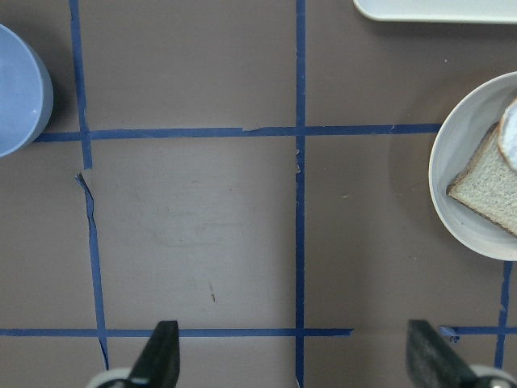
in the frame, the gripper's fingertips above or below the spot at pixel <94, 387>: above
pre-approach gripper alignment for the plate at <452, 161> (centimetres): right: 19.6, up: 6.6
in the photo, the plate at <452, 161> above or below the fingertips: above
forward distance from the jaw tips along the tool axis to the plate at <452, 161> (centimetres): 26.0
